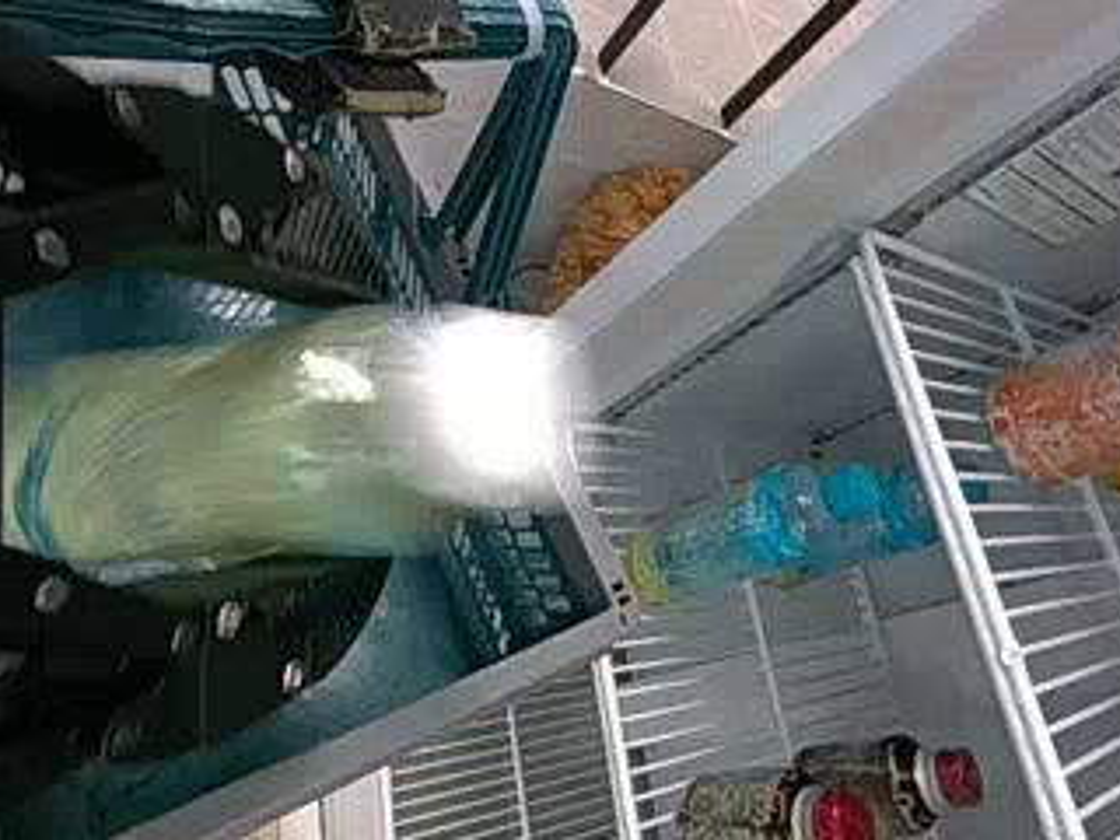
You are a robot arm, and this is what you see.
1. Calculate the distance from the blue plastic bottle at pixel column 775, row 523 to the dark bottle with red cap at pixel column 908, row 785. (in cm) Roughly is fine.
22 cm
